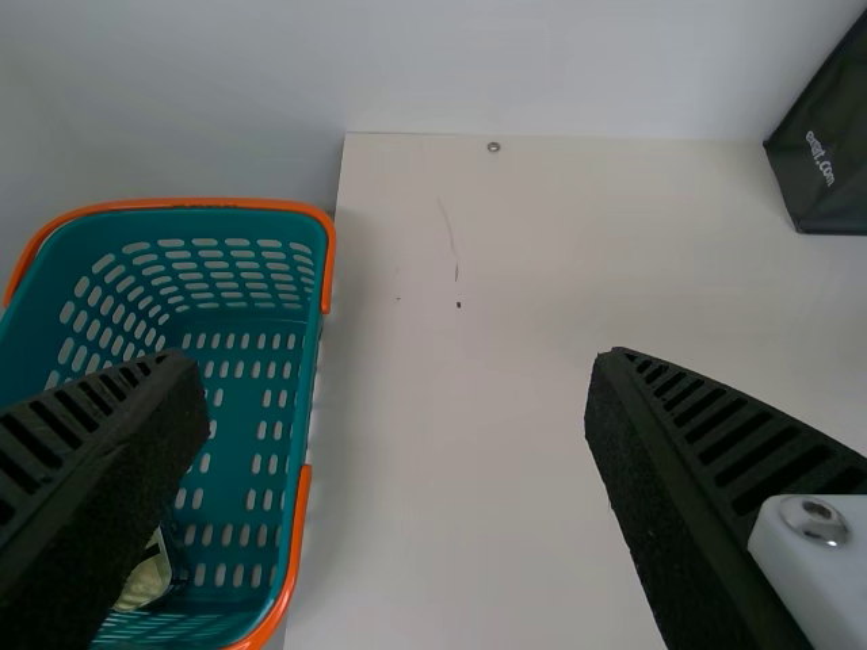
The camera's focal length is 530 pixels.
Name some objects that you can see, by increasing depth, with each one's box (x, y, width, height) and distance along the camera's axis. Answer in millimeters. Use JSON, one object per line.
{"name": "black fabric bag", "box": [764, 14, 103, 220], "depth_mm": 514}
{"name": "teal plastic basket", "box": [0, 199, 335, 450], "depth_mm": 605}

